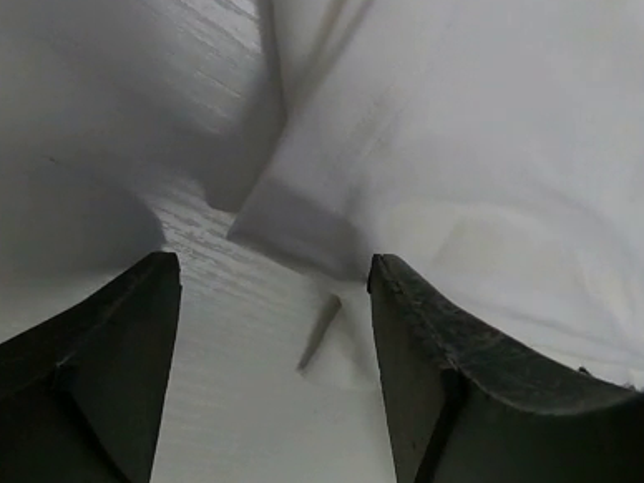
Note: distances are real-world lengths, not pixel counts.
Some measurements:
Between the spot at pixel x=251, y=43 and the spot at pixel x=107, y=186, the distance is 43 millimetres.
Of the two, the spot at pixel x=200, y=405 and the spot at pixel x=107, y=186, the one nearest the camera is the spot at pixel x=107, y=186.
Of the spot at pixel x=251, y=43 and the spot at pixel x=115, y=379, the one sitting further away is the spot at pixel x=251, y=43.
